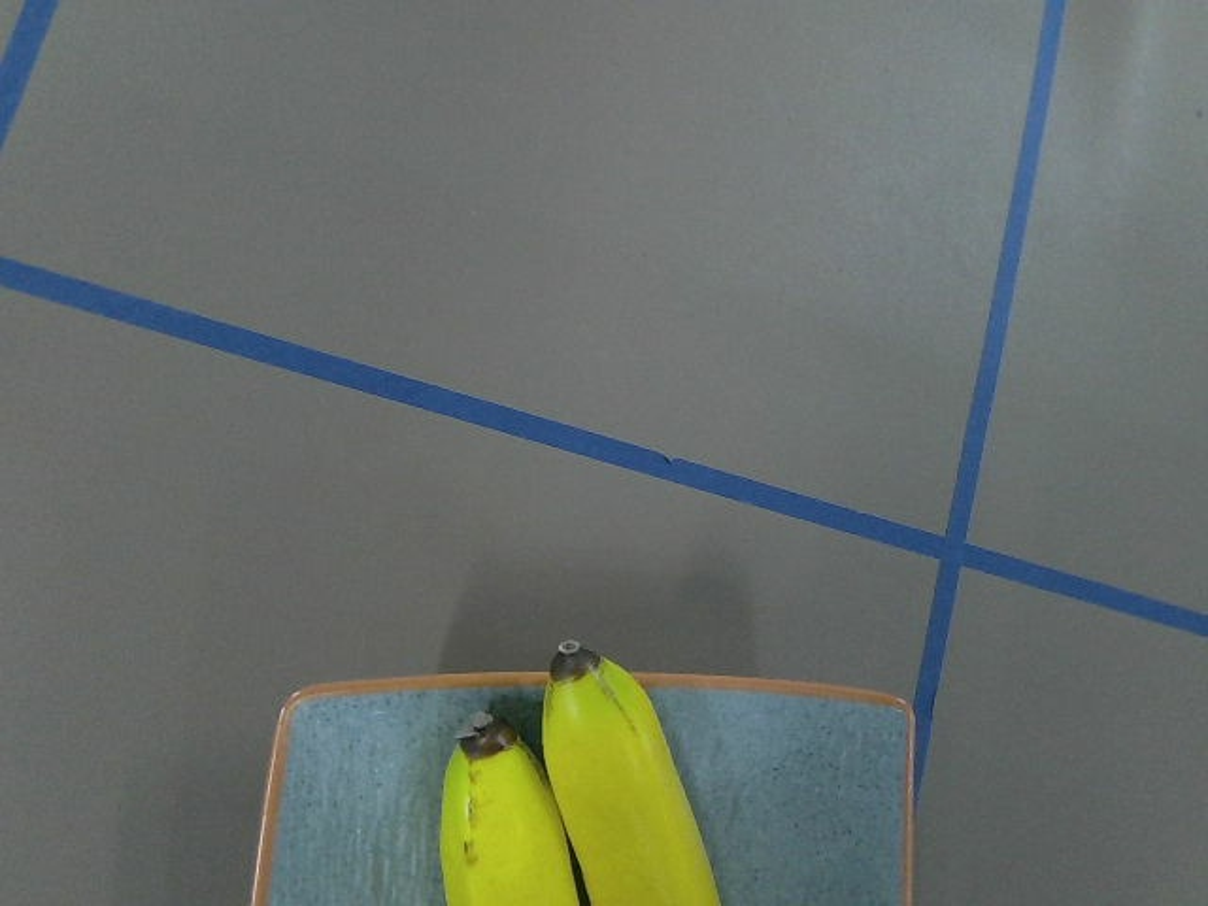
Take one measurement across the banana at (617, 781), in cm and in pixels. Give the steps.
Real size ~ 3.7 cm
Edges: (556, 803), (672, 762)
Size in the image = sqrt((672 - 556)**2 + (803 - 762)**2) = 123 px
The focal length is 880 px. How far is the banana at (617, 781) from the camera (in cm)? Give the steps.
Distance from the camera = focal length * real size / size in the image = 880 * 3.7 / 123 = 26.5 cm
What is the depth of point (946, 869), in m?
0.370
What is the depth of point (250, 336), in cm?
32.4
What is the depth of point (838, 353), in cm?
38.0
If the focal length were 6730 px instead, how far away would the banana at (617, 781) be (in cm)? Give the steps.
Distance from the camera = focal length * real size / size in the image = 6730 * 3.7 / 123 = 202.4 cm
